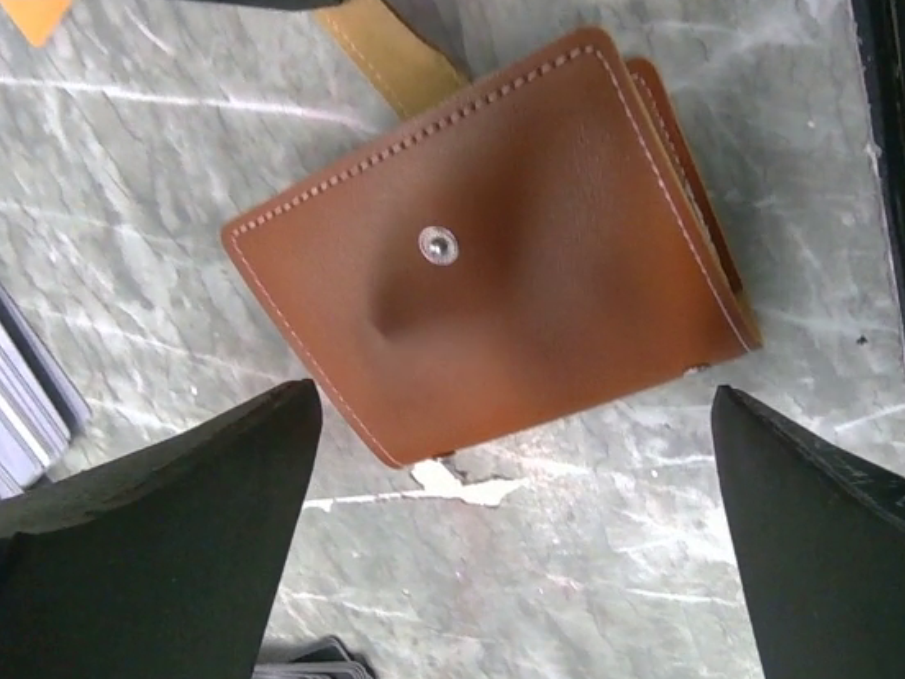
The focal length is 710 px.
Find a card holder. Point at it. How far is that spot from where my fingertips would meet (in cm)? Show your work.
Where the fingertips would meet: pixel (513, 401), depth ≈ 14.9 cm
Card holder: pixel (505, 246), depth ≈ 14.7 cm
Forward = object depth - fingertip depth = 14.7 - 14.9 = -0.2 cm
Right of the fingertips ≈ -0.2 cm
Down from the fingertips ≈ -3.2 cm
Straight-line distance = sqrt(forward^2 + right^2 + down^2) = sqrt((-0.2)^2 + (-0.2)^2 + (-3.2)^2) = 3.2 cm
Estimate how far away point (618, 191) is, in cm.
13.6
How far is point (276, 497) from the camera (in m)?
0.13
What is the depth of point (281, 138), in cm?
19.1
